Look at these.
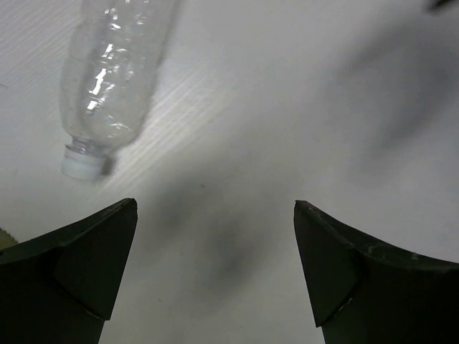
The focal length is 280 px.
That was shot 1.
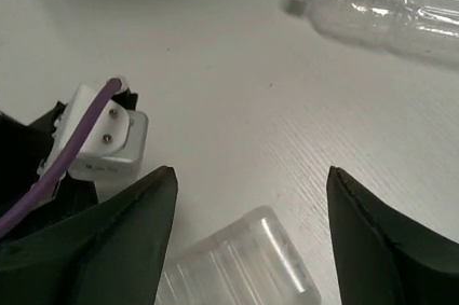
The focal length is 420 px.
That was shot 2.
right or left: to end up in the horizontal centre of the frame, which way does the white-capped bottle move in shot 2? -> left
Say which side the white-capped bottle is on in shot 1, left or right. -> left
